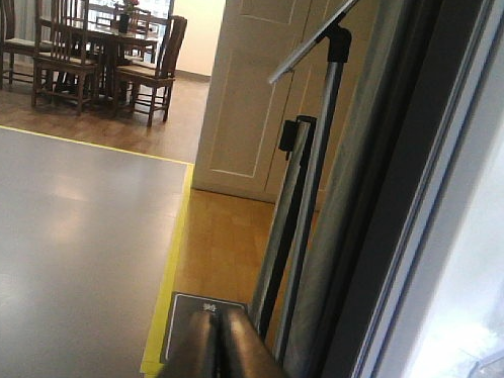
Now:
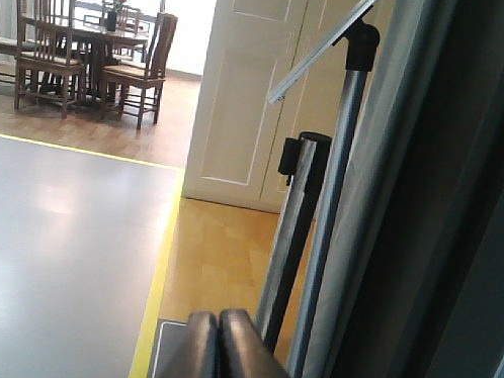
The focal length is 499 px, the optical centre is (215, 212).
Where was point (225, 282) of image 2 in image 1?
[232, 263]
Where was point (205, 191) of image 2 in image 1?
[214, 183]
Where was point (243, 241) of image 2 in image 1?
[249, 227]
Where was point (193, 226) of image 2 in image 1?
[202, 214]
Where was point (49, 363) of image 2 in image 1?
[76, 325]
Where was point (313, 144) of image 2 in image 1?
[307, 125]
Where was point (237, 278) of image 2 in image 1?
[243, 259]
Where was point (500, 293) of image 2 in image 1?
[403, 184]
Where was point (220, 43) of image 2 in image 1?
[228, 44]
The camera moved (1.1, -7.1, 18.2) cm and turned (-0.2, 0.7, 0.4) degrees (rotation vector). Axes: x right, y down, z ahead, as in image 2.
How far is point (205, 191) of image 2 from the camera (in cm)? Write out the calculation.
Match in image 1: (214, 183)
Lens distortion: small
With the camera's turn undone = (214, 183) rotated by (0.2, -0.7, -0.4) degrees = (208, 181)
Disparity in y = 181 - 191 = -10 px
Pixels from centre = 181 - 212 = -31 px
Depth = (focal length * move down - pixels from centre * move ahead) / disparity = (499 * (-7.1) - (-31) * 18.2) / (-10) = (-3542.9 - (-564.2)) / (-10) = -2978.7 / (-10) = 297.9 cm
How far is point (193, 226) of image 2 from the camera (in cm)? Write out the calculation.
Match in image 1: (202, 214)
Lens distortion: small
With the camera's turn undone = (202, 214) rotated by (0.2, -0.7, -0.4) degrees = (196, 212)
Disparity in y = 212 - 226 = -14 px
Pixels from centre = 212 - 212 = 0 px
Depth = (focal length * move down - pixels from centre * move ahead) / disparity = (499 * (-7.1) - 0 * 18.2) / (-14) = (-3542.9 - 0) / (-14) = -3542.9 / (-14) = 253.1 cm
